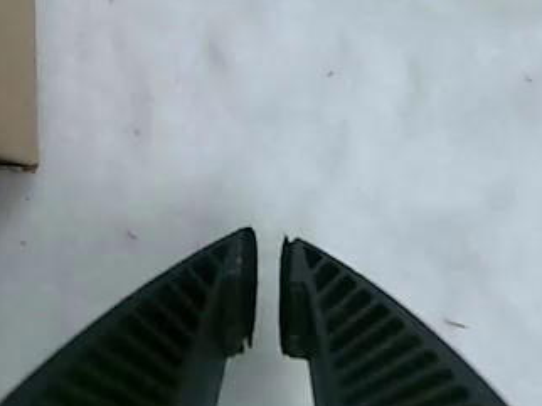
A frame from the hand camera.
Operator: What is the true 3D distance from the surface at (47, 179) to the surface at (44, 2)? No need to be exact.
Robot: 4 centimeters
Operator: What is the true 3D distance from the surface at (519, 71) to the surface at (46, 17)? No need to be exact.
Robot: 10 centimeters
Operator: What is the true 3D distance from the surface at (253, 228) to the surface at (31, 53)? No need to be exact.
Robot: 6 centimeters
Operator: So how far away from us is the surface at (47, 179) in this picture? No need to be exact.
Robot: 16 centimeters
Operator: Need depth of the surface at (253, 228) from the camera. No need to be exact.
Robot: 15 centimeters
